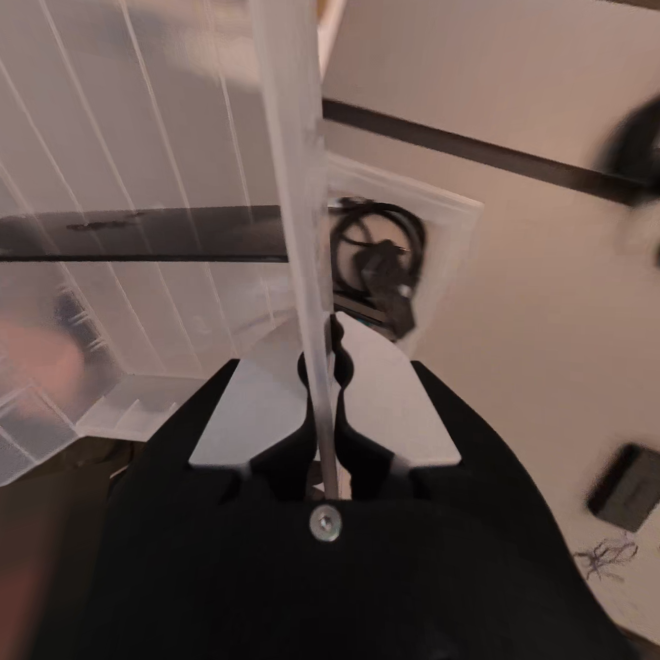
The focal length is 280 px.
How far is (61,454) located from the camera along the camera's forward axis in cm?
49.7

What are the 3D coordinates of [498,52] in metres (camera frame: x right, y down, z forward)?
(0.202, -0.334, 0.332)

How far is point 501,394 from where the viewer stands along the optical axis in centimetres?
41.0

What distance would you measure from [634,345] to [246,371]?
50.3 cm

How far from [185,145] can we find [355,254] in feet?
0.975

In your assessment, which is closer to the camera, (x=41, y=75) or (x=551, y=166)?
(x=41, y=75)

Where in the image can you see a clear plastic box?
(446,221)

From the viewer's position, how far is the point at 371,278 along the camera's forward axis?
0.985ft

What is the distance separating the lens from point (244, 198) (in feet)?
0.484

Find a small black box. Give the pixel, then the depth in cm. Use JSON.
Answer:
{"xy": [628, 489], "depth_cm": 40.4}

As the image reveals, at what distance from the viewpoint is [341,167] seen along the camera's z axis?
1.306 ft

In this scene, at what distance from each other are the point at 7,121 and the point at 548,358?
21.64 inches

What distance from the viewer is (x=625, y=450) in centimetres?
39.8

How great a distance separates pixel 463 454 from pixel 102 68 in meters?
0.207

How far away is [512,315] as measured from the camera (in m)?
0.386

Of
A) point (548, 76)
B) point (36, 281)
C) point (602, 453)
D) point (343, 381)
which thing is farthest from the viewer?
point (602, 453)

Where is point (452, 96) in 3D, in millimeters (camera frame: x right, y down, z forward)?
(155, -296, 352)

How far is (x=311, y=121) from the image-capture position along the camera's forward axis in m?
0.084

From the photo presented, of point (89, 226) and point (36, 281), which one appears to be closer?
point (89, 226)
